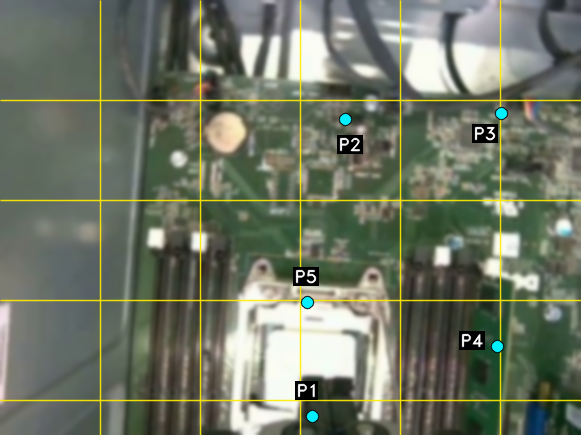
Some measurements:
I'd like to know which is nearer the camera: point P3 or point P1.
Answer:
Going with point P1.
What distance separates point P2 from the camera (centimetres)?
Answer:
Close to 24.0 cm.
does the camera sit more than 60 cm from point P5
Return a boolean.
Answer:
False
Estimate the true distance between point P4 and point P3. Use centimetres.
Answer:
Just about 11.5 cm.
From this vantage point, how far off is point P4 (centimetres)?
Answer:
Somewhere near 21.1 cm.
